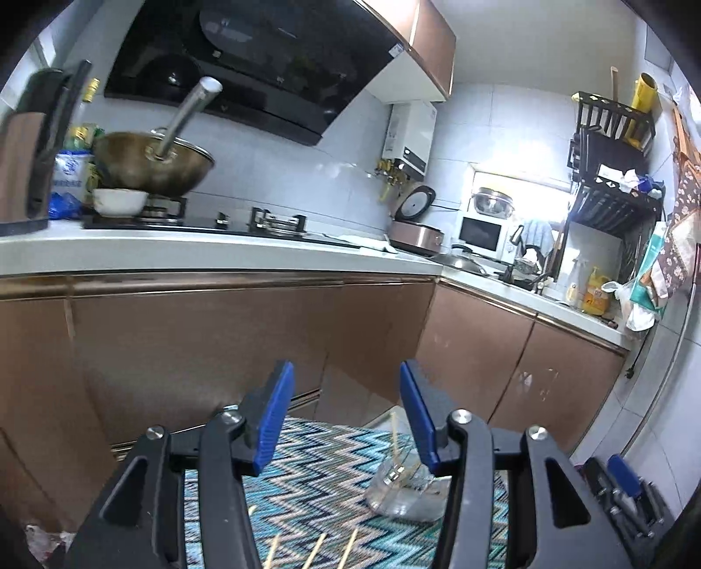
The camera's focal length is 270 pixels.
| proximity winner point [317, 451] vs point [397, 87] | point [317, 451] |
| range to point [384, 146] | 137 cm |
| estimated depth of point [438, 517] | 30 cm |
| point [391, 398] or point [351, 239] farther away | point [391, 398] |
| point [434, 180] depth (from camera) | 160 cm |
